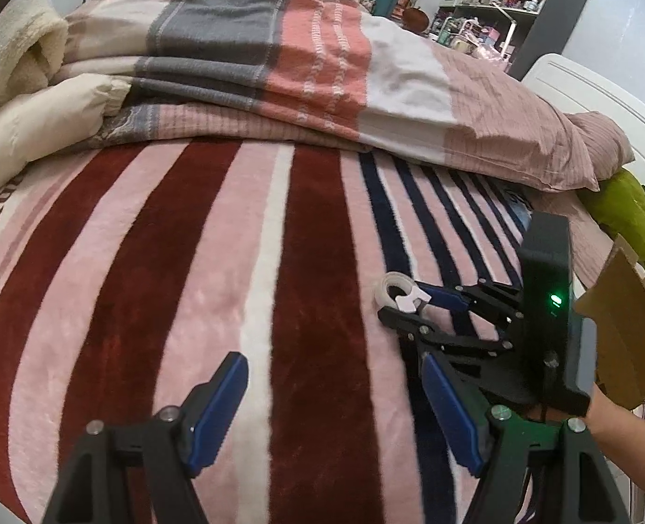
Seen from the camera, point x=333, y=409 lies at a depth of 18cm.
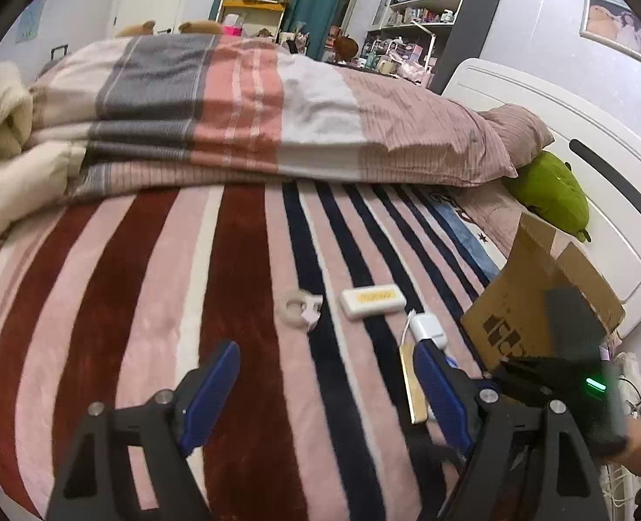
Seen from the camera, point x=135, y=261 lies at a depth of 26cm.
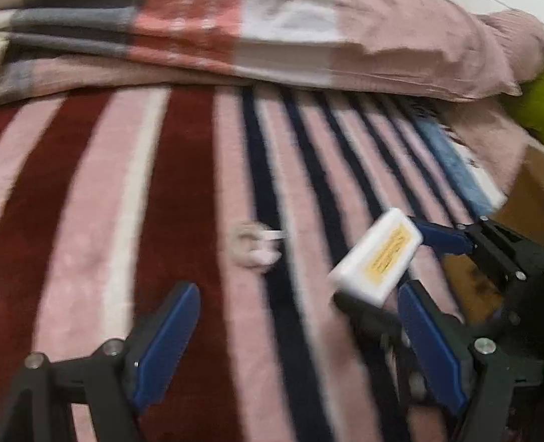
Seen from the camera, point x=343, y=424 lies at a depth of 19cm.
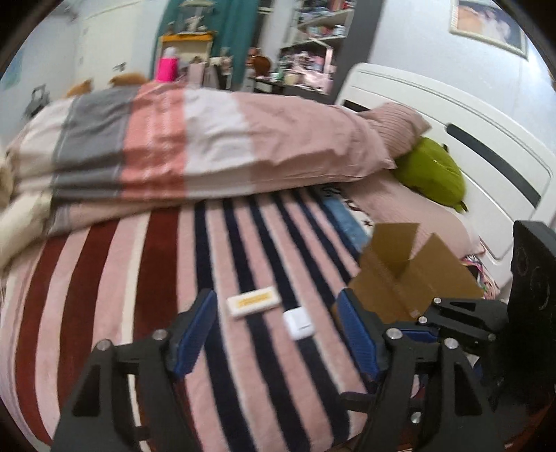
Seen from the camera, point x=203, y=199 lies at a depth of 51cm.
